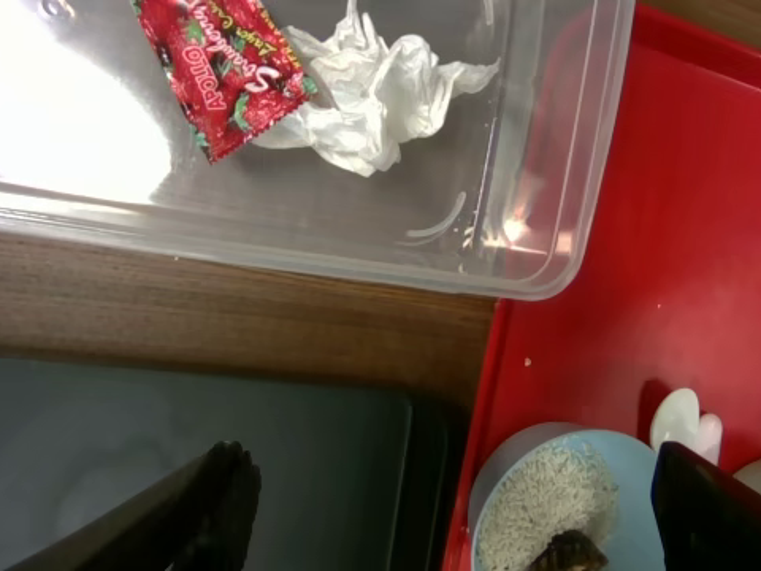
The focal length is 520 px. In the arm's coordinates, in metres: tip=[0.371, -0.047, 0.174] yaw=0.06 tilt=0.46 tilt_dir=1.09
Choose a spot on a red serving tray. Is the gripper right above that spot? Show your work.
Red serving tray: pixel (742, 291)
Spot straight below the gripper: (367, 329)
Error right in the picture ≈ 0.239 m
Error up in the picture ≈ 0.018 m
Picture right, in the arm's axes = (cos(yaw), sin(yaw)) = (cos(0.06), sin(0.06)) = (0.998, 0.060)
Picture up, in the arm's axes = (-sin(yaw), cos(yaw)) = (-0.060, 0.998)
Move = error right × picture right + error up × picture up = 0.239 × (0.998, 0.060) + 0.018 × (-0.060, 0.998) = (0.237, 0.032) m
New position = tip + move = (0.371, -0.047) + (0.237, 0.032) = (0.608, -0.015) m
Length of the move = √(0.237² + 0.032²) = 0.239 m
Lined up (within 0.02 m)? 0.239 ≥ 0.02, so no
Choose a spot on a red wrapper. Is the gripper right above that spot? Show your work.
Red wrapper: pixel (230, 65)
Spot straight below the gripper: (367, 329)
Error right in the picture ≈ -0.060 m
Error up in the picture ≈ 0.119 m
Picture right, in the arm's axes = (cos(yaw), sin(yaw)) = (cos(0.06), sin(0.06)) = (0.998, 0.060)
Picture up, in the arm's axes = (-sin(yaw), cos(yaw)) = (-0.060, 0.998)
Move = error right × picture right + error up × picture up = -0.060 × (0.998, 0.060) + 0.119 × (-0.060, 0.998) = (-0.067, 0.115) m
New position = tip + move = (0.371, -0.047) + (-0.067, 0.115) = (0.304, 0.068) m
Length of the move = √((-0.067)² + 0.115²) = 0.133 m
Lined up (within 0.02 m)? 0.133 ≥ 0.02, so no
